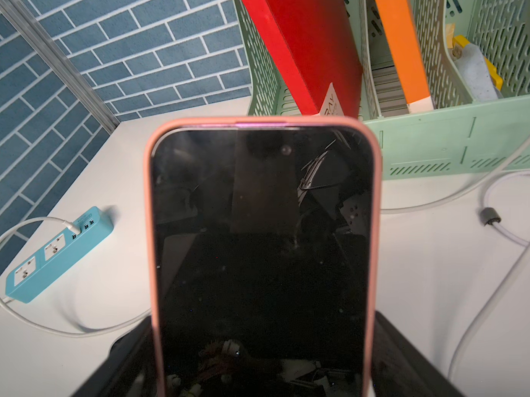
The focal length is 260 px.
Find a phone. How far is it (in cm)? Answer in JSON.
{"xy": [263, 189], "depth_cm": 7.6}
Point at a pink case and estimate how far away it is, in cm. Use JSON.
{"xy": [312, 121], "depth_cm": 7.4}
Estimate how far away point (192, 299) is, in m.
0.08
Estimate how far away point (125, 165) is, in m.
0.56
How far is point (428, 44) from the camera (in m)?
0.35
